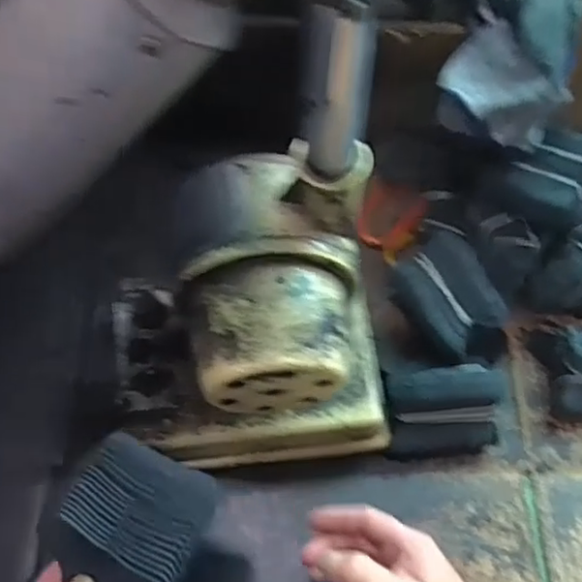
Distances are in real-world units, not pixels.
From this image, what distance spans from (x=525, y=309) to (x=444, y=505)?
19.4 cm

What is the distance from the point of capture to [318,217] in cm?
39.7

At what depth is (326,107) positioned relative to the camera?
0.326 metres

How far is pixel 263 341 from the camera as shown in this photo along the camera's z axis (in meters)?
0.366

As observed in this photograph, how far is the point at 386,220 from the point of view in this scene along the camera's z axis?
0.629 meters

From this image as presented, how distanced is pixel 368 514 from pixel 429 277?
21.0cm

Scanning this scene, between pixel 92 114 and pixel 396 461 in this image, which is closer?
pixel 92 114

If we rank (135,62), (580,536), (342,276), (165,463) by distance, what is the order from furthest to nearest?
(580,536) > (342,276) > (165,463) > (135,62)

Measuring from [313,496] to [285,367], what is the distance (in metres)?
0.190

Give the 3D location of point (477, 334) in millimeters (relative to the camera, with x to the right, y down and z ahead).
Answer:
(165, 39, 567)

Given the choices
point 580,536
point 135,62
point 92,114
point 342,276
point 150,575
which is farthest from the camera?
point 580,536

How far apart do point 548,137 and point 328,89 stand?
0.941ft

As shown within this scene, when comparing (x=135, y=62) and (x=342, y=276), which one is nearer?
(x=135, y=62)

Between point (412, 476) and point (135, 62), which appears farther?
point (412, 476)

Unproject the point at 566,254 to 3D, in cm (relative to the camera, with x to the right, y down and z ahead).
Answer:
(23.2, -3.0, 54.6)

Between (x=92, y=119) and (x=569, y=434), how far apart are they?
1.505 ft

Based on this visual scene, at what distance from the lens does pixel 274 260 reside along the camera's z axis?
391mm

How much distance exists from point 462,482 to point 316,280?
0.784ft

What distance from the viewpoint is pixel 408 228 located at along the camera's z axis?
24.49 inches

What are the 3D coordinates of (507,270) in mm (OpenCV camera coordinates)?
(185, -17, 551)

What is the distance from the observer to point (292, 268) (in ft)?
1.279

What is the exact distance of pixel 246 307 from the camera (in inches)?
14.87

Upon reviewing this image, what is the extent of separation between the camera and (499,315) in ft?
1.705
